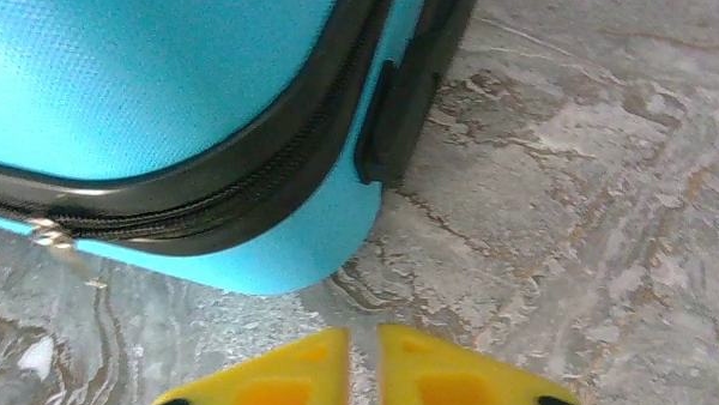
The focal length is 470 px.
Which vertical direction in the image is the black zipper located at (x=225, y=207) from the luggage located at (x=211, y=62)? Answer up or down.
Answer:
down
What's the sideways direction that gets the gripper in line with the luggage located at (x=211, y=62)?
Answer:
left
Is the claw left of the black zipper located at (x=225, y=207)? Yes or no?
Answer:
no
